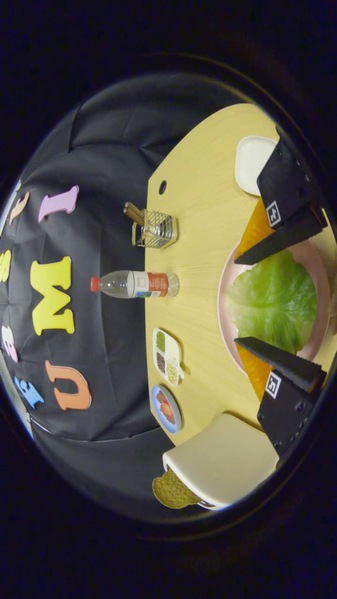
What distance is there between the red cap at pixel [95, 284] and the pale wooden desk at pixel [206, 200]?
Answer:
About 32.4 centimeters.
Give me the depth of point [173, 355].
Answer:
About 38.4 centimeters.
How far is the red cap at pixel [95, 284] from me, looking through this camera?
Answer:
About 27.7 centimeters.
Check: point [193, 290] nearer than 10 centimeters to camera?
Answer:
No.
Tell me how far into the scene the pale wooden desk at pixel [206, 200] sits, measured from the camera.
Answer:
About 27.2 centimeters.
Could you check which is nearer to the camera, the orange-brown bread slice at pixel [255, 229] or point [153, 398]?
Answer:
The orange-brown bread slice at pixel [255, 229].
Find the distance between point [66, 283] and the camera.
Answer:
About 51.2 centimeters.
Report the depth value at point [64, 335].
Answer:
About 50.6 centimeters.
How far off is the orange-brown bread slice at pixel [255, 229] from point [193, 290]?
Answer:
About 24.3 centimeters.
